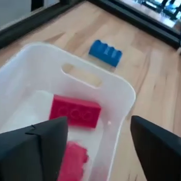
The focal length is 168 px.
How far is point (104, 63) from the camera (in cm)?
35.0
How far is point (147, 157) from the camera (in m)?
0.08
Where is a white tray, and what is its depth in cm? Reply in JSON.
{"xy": [124, 93], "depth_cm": 20.6}
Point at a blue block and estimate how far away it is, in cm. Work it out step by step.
Position in the image: (106, 53)
Opposite edges: (91, 46), (119, 60)
Size in the image = √((119 - 91)² + (60 - 46)²) = 31 px
Real size ≈ 6.6 cm
Distance = focal length · real size / size in the image = 168 · 6.6 / 31 = 35.8 cm
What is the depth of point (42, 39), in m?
0.34
